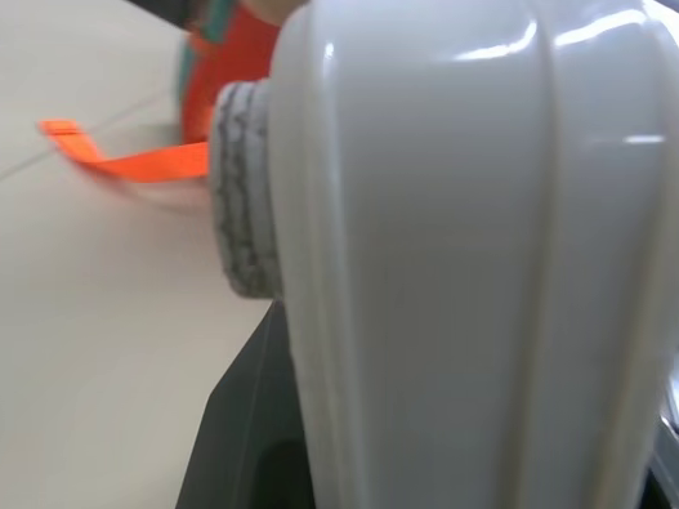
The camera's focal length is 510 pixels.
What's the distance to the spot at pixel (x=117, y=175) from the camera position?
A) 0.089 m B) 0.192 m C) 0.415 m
C
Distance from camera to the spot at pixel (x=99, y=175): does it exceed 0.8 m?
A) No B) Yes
A
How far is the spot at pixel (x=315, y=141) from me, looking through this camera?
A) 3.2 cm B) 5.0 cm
B
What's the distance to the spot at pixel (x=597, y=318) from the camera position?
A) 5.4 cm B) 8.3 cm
A
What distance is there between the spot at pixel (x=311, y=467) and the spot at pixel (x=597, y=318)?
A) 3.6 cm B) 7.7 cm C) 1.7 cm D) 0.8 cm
A
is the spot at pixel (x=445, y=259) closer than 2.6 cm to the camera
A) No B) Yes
A
